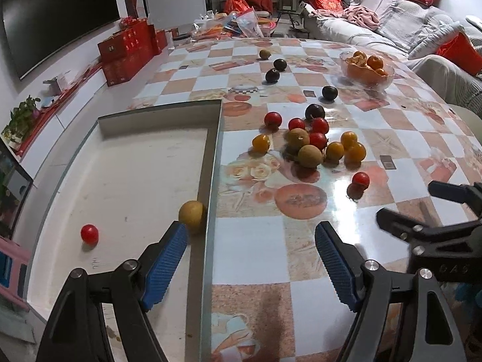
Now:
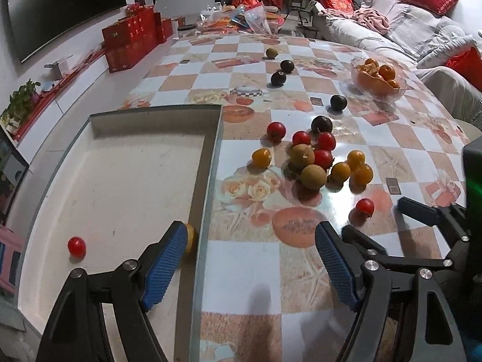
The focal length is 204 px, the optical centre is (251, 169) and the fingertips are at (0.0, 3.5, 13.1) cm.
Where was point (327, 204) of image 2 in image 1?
[325, 180]
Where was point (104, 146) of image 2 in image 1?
[113, 145]
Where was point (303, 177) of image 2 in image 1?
[301, 158]
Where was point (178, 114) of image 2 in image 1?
[181, 111]
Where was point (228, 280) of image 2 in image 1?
[236, 253]
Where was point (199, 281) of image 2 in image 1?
[208, 256]
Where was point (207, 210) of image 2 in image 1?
[214, 192]
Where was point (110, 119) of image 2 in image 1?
[117, 121]
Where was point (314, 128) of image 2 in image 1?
[308, 115]
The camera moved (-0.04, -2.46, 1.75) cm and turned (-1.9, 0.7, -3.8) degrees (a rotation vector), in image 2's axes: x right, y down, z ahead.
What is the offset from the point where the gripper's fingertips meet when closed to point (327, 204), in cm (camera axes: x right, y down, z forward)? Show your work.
Match in image 1: (325, 180)
Lens distortion: small
Without the rotation = (325, 180) rotated by (1.9, -0.7, 3.8) degrees = (321, 178)
Shift in y = 178 - 204 = -26 px
Pixels from centre = 178 - 169 = 9 px
Depth = (focal length * move down - pixels from centre * move ahead) / shift = (204 * (-2.46) - 9 * 1.75) / (-26) = (-501.84 - 15.75) / (-26) = -517.59 / (-26) = 19.9 cm
Right of the camera ~ 7.9 cm
Down from the camera ~ 3.6 cm
Offset = (right, down, depth) - fingertips = (7.9, 3.6, 19.9) - (0.0, 3.5, 13.1) = (7.9, 0.1, 6.8) cm
Between the fingers? no
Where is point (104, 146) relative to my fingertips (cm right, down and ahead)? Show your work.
Match in image 1: (113, 145)
Lens distortion: too large to triangulate
Depth by eye ~ 22.9 cm
Right of the camera ~ -20.2 cm
Down from the camera ~ -3.2 cm
Offset = (right, down, depth) - fingertips = (-20.2, -3.2, 22.9) - (0.0, 3.5, 13.1) = (-20.2, -6.7, 9.8) cm
Between the fingers? no
